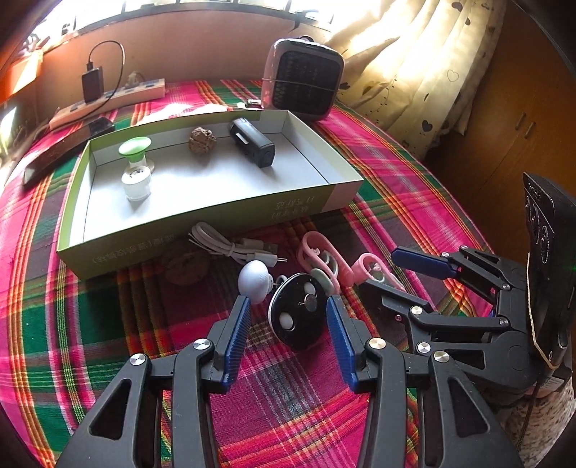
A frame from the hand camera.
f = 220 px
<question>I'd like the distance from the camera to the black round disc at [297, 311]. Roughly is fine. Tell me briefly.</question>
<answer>That's 118 mm.</answer>
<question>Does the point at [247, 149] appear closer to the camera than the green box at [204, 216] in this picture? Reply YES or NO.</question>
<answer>NO</answer>
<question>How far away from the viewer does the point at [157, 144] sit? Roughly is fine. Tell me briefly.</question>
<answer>191 mm, roughly.</answer>
